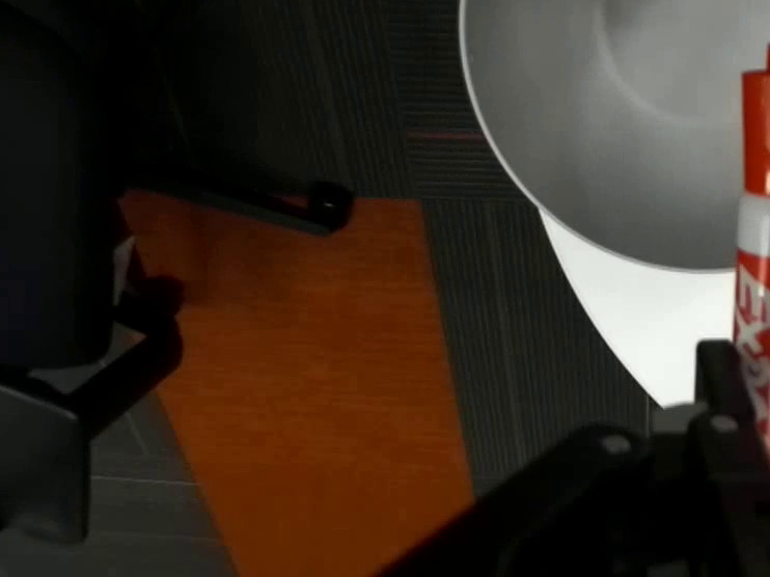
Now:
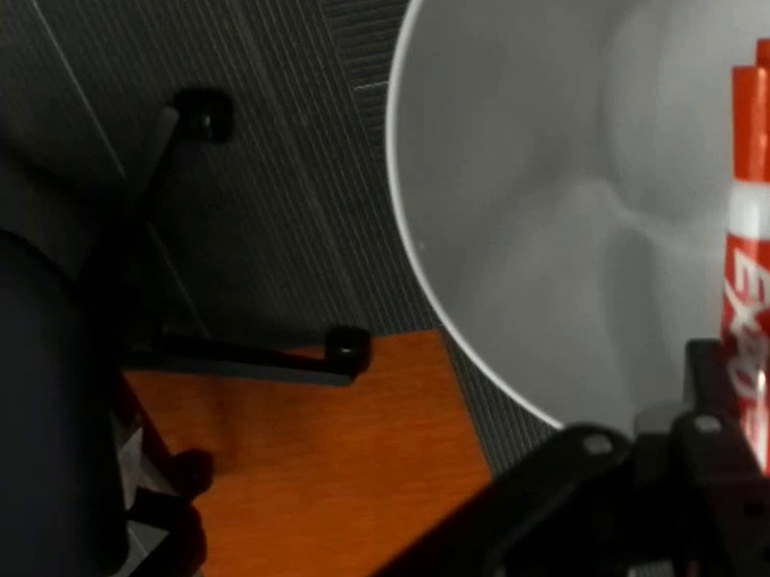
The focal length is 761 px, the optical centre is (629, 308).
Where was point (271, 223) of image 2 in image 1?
[274, 70]
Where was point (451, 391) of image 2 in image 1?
[422, 262]
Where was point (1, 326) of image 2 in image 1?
[27, 111]
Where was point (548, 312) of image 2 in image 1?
[544, 139]
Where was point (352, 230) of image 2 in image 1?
[351, 91]
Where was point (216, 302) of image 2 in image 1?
[209, 137]
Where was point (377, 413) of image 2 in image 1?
[348, 271]
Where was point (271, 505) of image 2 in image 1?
[233, 341]
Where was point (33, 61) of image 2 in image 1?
out of view
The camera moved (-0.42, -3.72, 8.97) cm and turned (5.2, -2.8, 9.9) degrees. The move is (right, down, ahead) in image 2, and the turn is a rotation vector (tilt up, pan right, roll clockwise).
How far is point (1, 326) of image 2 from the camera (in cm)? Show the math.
Same point in image 1: (27, 111)
Lens distortion: small
Corrected for the turn = (27, 111) rotated by (-5.2, 2.8, -9.9) degrees = (75, 286)
Shift in x = 75 - 1 = 74 px
Pixels from centre = 75 - 629 = -554 px
Depth = (focal length * move right - pixels from centre * move ahead) / shift = (761 * (-0.42) - (-554) * 8.97) / 74 = (-319.62 - (-4969.38)) / 74 = 4649.76 / 74 = 62.8 cm
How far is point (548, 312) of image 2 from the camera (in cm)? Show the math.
Same point in image 1: (544, 139)
Lens distortion: small
Corrected for the turn = (544, 139) rotated by (-5.2, 2.8, -9.9) degrees = (561, 224)
Shift in y = 224 - 312 = -88 px
Pixels from centre = 224 - 308 = -84 px
Depth = (focal length * move down - pixels from centre * move ahead) / shift = (761 * (-3.72) - (-84) * 8.97) / (-88) = (-2830.92 - (-753.48)) / (-88) = -2077.44 / (-88) = 23.6 cm
